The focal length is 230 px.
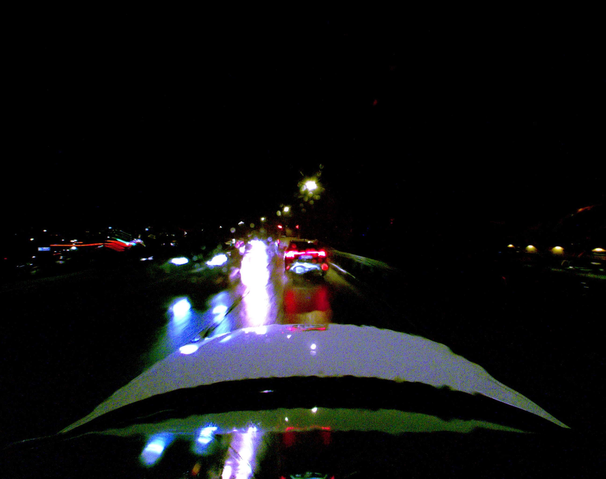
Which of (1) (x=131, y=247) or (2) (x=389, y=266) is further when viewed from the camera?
(1) (x=131, y=247)

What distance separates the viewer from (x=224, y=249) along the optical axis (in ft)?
30.4

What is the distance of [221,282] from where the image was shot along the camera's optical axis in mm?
8569

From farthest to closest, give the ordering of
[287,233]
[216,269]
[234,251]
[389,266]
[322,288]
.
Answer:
[287,233] → [234,251] → [216,269] → [322,288] → [389,266]

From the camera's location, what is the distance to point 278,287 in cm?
743

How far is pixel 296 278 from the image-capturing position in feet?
27.0

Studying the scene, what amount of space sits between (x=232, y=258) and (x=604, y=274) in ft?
32.9

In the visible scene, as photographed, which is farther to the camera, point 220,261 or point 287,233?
point 287,233

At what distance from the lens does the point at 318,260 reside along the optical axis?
8.38m

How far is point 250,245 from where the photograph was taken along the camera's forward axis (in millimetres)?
22647

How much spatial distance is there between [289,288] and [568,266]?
269 inches

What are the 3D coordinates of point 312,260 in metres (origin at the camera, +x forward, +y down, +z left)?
(8.33, 0.82, -0.17)

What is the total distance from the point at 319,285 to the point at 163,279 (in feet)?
20.3

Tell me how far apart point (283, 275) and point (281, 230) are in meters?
16.8

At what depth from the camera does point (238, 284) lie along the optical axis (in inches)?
305

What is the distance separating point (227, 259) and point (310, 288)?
11.9 ft

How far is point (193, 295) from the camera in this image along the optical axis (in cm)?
847

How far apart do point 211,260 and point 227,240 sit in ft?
6.04

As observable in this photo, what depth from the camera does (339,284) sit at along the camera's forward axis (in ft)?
24.0

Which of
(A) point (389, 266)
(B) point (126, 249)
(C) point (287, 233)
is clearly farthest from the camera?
(C) point (287, 233)

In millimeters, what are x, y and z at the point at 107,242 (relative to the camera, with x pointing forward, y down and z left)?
(24419, 432, 21502)

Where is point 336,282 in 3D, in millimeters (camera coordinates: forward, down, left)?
(7917, 1523, -1017)

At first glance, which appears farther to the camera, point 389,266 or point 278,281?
point 278,281
